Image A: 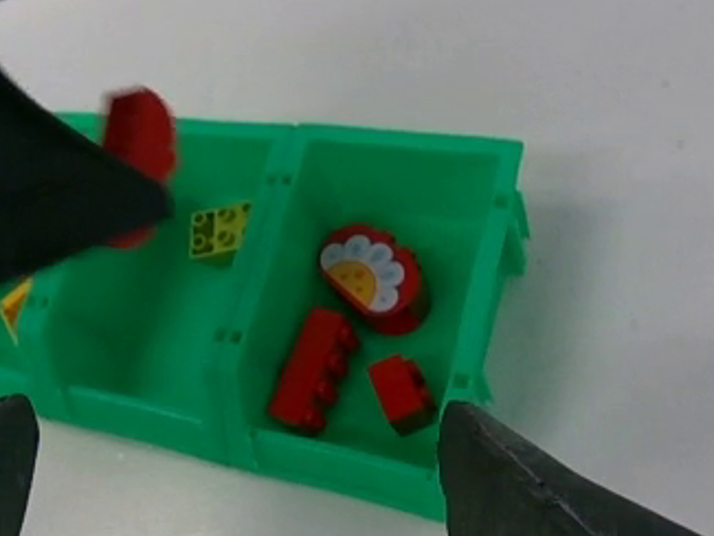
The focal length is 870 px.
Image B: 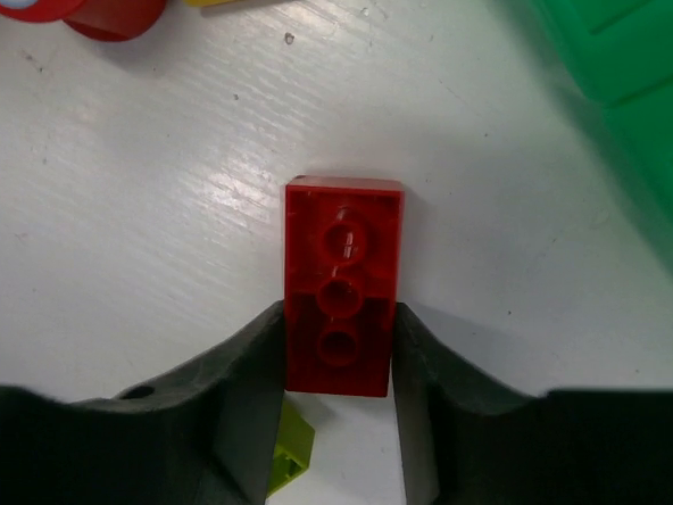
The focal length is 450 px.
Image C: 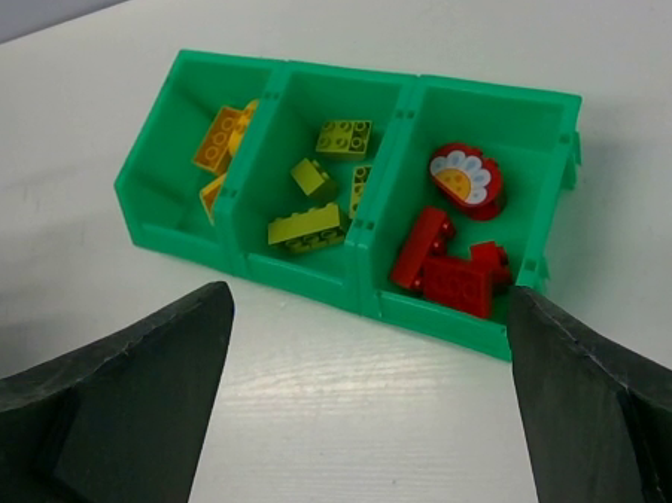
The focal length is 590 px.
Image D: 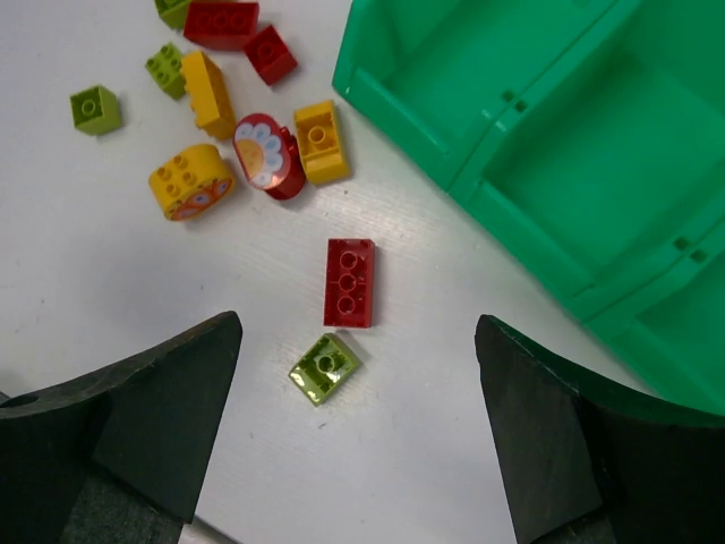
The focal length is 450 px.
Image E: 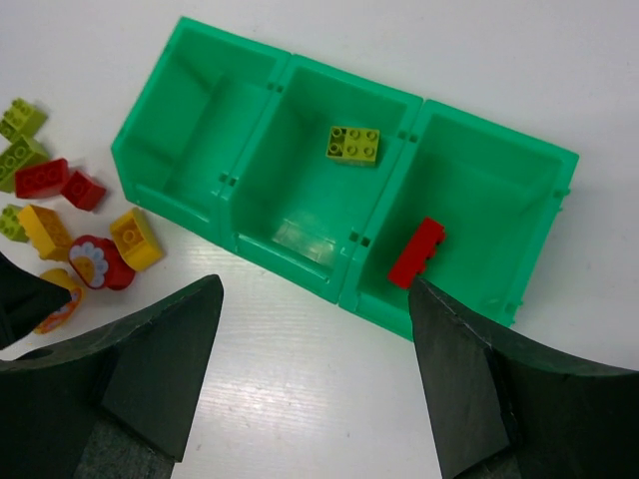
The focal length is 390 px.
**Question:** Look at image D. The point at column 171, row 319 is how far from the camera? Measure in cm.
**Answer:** 37 cm

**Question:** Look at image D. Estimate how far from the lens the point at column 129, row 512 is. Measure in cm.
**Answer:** 8 cm

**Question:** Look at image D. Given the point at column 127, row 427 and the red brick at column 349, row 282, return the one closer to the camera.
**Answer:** the point at column 127, row 427

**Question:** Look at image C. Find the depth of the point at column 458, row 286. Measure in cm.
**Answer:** 39 cm

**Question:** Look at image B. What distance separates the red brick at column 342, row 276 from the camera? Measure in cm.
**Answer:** 12 cm

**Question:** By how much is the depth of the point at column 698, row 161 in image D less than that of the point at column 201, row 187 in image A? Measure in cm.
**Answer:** 23 cm

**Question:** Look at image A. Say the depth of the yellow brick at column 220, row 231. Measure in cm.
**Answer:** 51 cm

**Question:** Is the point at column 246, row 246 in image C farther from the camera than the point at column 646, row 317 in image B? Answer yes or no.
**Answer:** yes

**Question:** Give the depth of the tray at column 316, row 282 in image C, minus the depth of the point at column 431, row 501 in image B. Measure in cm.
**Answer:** 38 cm

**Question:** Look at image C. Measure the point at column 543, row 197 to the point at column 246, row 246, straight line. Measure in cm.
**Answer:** 23 cm

